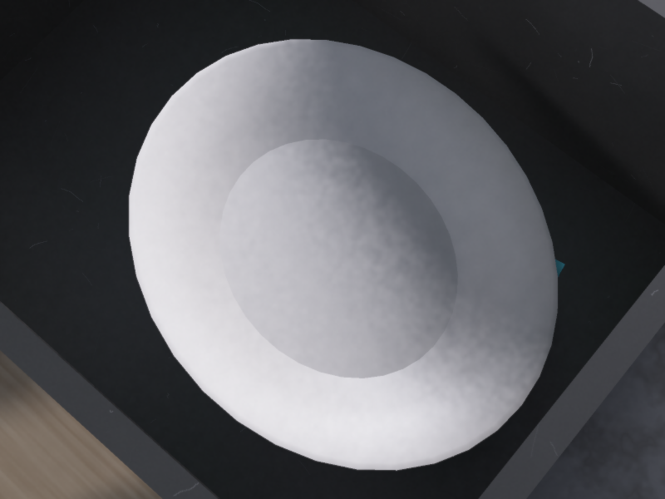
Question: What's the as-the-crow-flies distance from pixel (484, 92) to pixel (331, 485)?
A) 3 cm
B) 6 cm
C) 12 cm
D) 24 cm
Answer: D

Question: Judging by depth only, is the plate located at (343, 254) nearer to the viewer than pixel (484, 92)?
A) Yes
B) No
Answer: A

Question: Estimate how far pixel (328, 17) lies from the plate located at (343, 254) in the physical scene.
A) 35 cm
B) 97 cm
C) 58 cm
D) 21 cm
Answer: D

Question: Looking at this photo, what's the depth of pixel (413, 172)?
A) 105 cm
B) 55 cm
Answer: B

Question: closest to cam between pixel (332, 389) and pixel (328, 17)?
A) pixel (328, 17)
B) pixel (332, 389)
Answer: B

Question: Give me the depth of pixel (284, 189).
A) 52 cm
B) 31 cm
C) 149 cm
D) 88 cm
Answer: A

